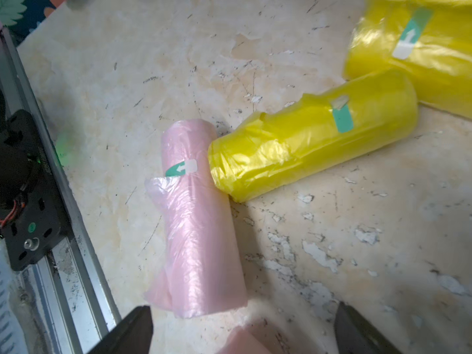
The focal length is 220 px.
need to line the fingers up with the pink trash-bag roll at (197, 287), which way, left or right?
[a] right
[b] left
b

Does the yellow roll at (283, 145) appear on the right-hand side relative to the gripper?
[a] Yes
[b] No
a

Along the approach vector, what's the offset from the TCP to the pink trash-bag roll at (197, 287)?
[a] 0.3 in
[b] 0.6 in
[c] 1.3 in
c

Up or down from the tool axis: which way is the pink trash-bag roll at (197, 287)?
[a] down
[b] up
a

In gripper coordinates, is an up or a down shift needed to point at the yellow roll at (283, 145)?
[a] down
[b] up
b

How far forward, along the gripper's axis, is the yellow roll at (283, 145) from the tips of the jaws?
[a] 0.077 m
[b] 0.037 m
a

